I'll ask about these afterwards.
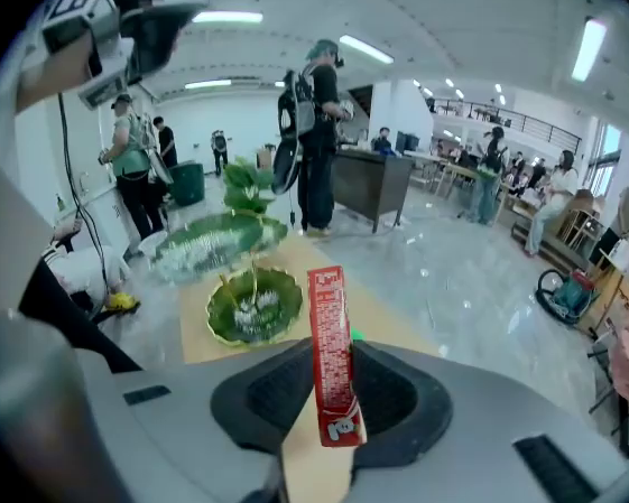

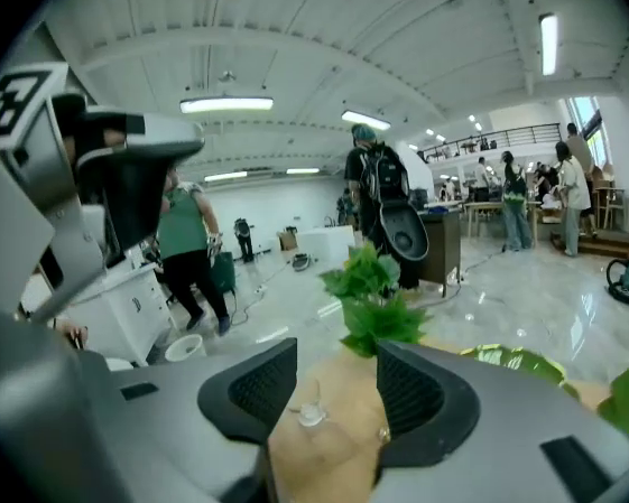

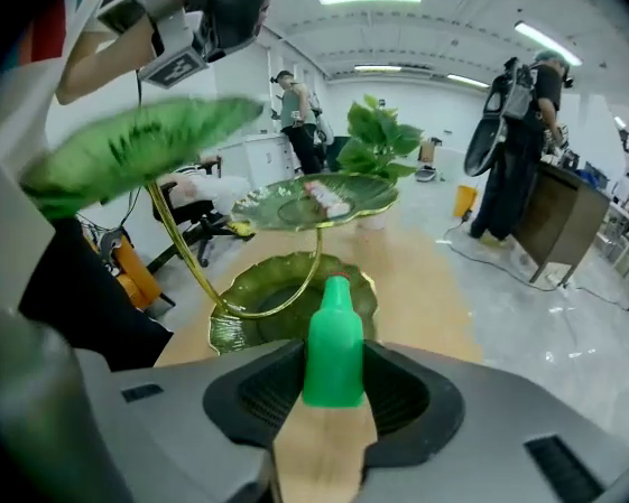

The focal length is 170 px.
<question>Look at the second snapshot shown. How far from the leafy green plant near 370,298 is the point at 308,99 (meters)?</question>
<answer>3.28 metres</answer>
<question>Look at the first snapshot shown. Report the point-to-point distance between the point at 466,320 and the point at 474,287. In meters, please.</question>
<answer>0.42 metres</answer>
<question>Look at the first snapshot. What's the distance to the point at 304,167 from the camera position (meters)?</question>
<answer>1.35 metres</answer>
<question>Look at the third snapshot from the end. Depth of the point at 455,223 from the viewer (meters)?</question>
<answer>2.00 metres</answer>
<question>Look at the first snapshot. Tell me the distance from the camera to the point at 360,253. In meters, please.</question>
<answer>1.41 metres</answer>
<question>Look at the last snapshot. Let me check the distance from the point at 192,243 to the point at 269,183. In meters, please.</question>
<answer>1.10 metres</answer>
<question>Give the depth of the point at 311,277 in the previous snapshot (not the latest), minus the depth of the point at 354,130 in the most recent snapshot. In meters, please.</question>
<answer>2.23 metres</answer>
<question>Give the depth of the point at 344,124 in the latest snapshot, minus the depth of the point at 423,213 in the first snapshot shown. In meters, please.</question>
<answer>2.60 metres</answer>
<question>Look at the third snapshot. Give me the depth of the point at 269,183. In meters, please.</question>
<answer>1.97 metres</answer>
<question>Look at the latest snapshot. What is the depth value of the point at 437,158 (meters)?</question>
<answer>2.82 metres</answer>
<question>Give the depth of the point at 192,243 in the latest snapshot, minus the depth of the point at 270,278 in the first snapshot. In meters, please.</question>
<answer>0.92 metres</answer>
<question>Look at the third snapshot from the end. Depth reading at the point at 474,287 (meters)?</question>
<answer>1.02 metres</answer>
